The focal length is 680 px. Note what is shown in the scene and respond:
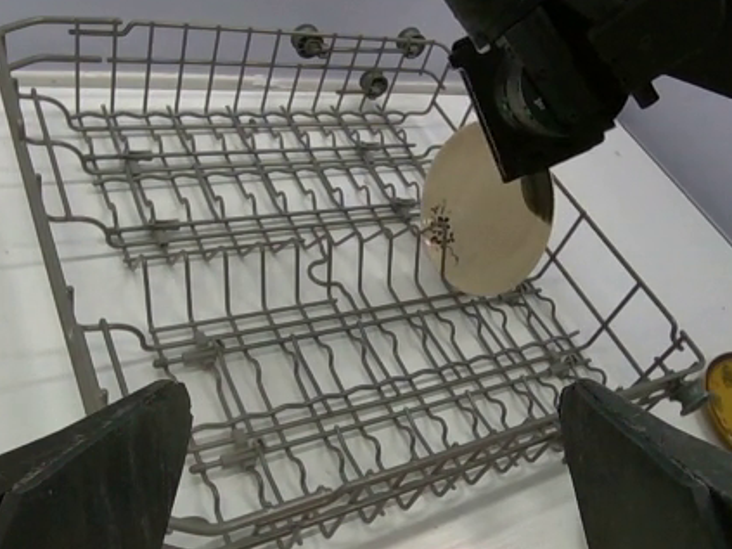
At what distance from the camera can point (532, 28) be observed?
333mm

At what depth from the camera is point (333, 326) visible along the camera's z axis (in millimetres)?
536

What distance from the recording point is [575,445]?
0.454 ft

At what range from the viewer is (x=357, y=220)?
630 millimetres

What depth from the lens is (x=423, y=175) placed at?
2.320 feet

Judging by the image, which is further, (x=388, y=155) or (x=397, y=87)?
(x=397, y=87)

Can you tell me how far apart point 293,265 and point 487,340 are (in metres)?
0.176

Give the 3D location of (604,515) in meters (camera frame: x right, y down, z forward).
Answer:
(0.043, 0.043, 0.117)

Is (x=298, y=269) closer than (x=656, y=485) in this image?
No

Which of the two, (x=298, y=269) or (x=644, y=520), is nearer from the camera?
(x=644, y=520)

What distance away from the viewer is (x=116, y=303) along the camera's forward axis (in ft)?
1.613

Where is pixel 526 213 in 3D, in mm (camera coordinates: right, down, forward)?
(131, -49, 547)

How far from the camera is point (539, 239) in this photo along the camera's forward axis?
1.755 feet

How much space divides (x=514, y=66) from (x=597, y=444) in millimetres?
274

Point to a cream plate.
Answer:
[487,220]

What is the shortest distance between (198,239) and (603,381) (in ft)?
1.191

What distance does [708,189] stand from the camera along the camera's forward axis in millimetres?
892

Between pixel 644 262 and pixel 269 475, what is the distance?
49.4 centimetres
